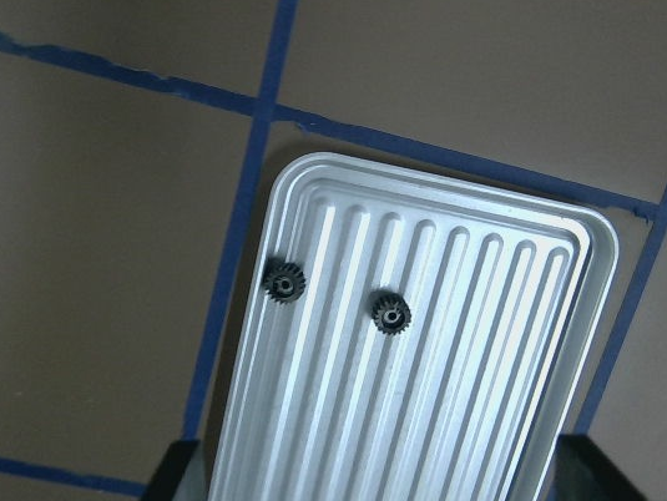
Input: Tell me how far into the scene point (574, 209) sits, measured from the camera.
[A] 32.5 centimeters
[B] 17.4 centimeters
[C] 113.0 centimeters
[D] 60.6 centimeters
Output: [A] 32.5 centimeters
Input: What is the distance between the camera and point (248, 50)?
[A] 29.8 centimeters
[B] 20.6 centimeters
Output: [A] 29.8 centimeters
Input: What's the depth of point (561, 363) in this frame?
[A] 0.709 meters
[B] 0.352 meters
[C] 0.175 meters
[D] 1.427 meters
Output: [B] 0.352 meters
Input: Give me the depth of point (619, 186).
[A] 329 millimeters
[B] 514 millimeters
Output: [A] 329 millimeters
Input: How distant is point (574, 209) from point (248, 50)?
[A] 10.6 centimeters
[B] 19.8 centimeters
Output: [B] 19.8 centimeters
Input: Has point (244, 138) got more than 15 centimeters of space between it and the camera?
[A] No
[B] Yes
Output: [B] Yes
